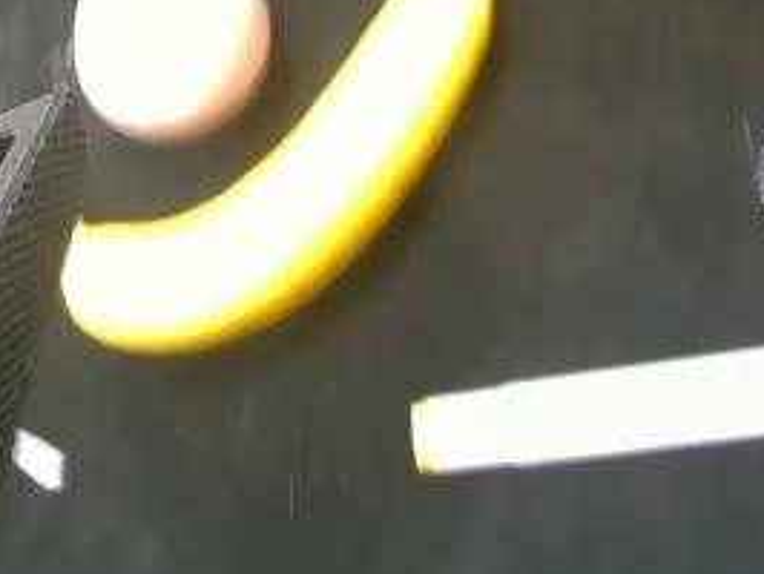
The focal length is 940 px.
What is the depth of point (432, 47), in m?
0.297
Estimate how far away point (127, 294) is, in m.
0.295
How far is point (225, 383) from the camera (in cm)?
30.6
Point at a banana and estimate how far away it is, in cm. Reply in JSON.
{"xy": [182, 279], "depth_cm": 29.1}
